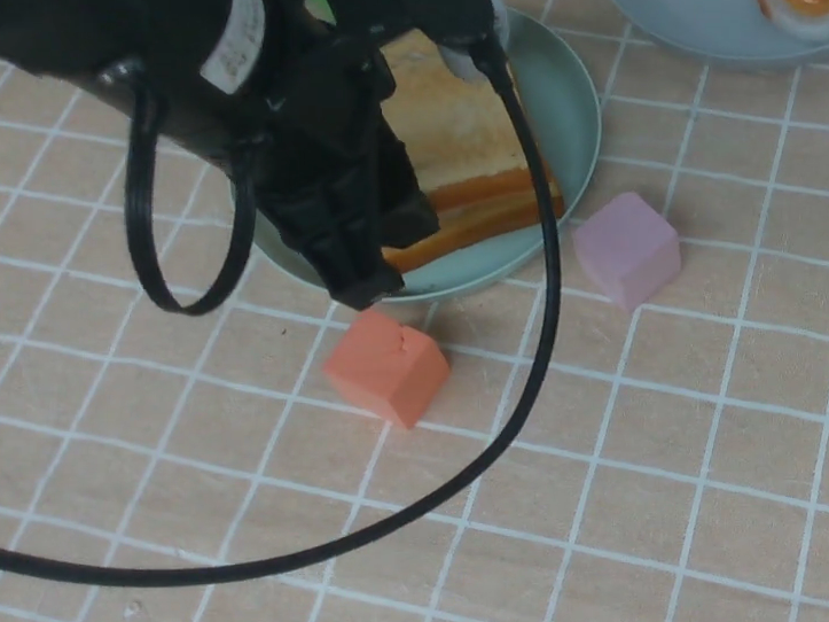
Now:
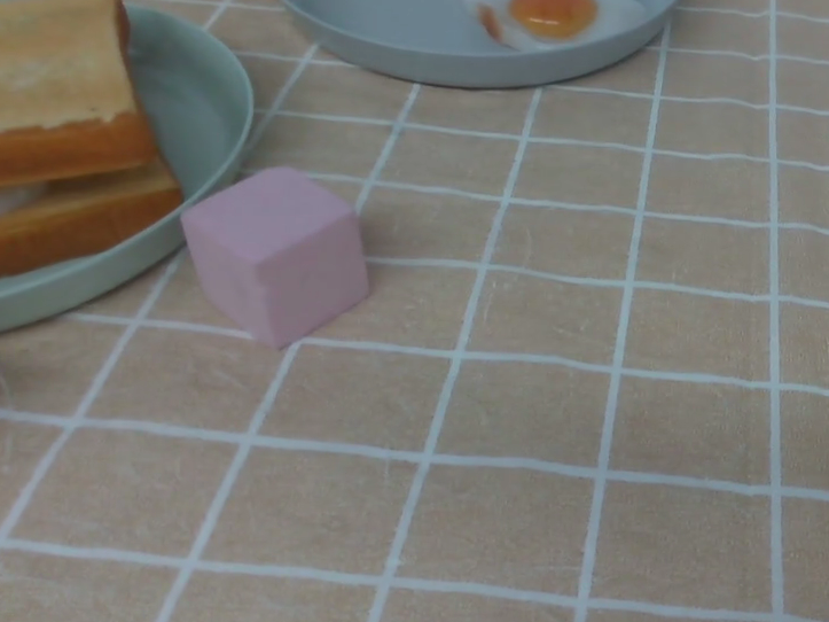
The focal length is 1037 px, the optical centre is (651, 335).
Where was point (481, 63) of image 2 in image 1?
[756, 59]
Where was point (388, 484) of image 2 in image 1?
[699, 417]
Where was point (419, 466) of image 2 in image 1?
[716, 406]
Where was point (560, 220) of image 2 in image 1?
[810, 206]
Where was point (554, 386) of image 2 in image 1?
[801, 351]
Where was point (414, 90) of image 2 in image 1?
[705, 71]
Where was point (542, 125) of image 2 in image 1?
[800, 109]
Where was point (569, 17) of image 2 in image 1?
out of view
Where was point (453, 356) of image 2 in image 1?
[735, 323]
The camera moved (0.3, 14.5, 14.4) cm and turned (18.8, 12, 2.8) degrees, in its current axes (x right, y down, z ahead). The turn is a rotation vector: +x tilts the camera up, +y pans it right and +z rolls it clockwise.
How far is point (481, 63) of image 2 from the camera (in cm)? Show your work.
In image 1: (756, 59)
Lens distortion: small
Corrected for the turn = (756, 59) rotated by (-18.8, -12, -2.8) degrees = (531, 407)
Shift in y = 407 - 63 = 344 px
Pixels from centre = 407 - 335 = 72 px
Depth = (focal length · move down - pixels from centre · move ahead) / shift = (1037 · 14.5 - 72 · 14.4) / 344 = (15036.5 - 1036.8) / 344 = 13999.7 / 344 = 40.7 cm
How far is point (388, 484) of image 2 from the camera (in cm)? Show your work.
In image 1: (699, 417)
Lens distortion: small
Corrected for the turn = (699, 417) rotated by (-18.8, -12, -2.8) degrees = (486, 790)
Shift in y = 790 - 484 = 306 px
Pixels from centre = 790 - 335 = 455 px
Depth = (focal length · move down - pixels from centre · move ahead) / shift = (1037 · 14.5 - 455 · 14.4) / 306 = (15036.5 - 6552) / 306 = 8484.5 / 306 = 27.7 cm
